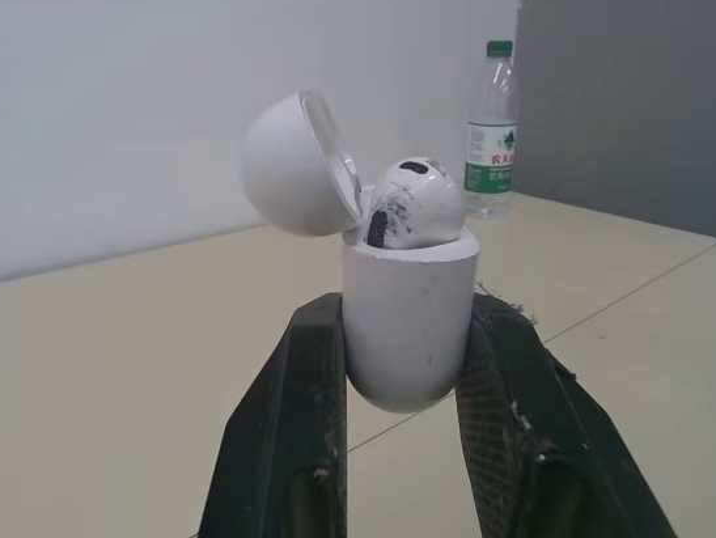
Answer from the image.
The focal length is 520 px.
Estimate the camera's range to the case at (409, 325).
7.5 centimeters.
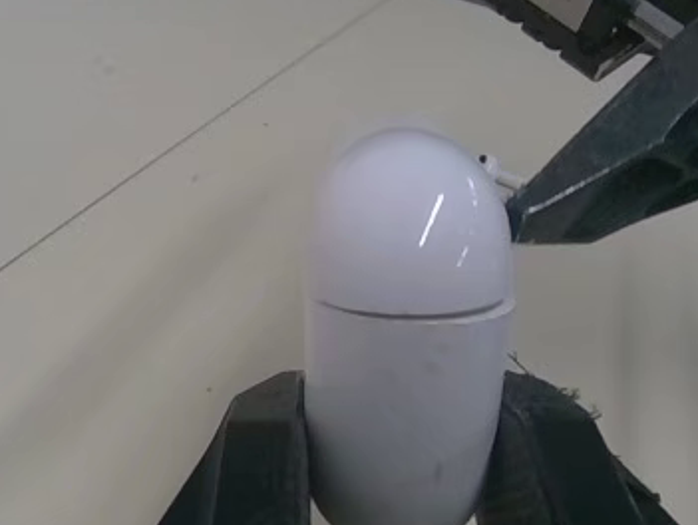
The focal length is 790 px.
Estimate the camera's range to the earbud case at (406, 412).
7.3 centimeters.
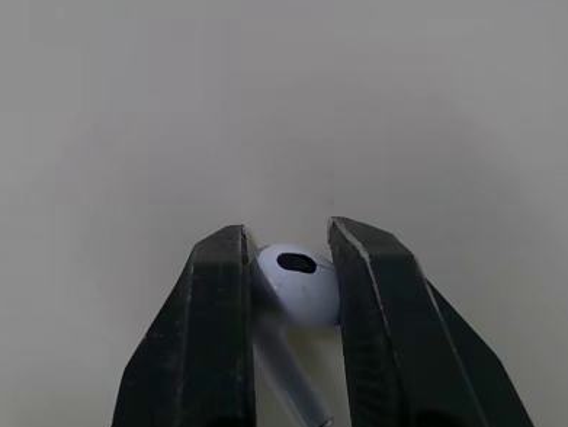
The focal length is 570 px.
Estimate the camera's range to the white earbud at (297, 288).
9.1 centimeters.
